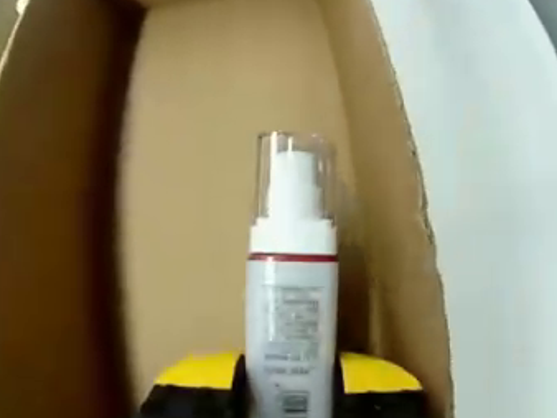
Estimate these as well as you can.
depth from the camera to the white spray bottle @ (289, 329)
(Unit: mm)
about 94 millimeters

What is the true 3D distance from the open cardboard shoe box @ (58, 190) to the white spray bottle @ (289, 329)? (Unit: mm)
about 133 millimeters

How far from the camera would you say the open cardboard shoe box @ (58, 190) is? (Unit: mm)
about 149 millimeters

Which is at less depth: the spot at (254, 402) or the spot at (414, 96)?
the spot at (254, 402)

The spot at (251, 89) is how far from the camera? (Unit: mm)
about 190 millimeters

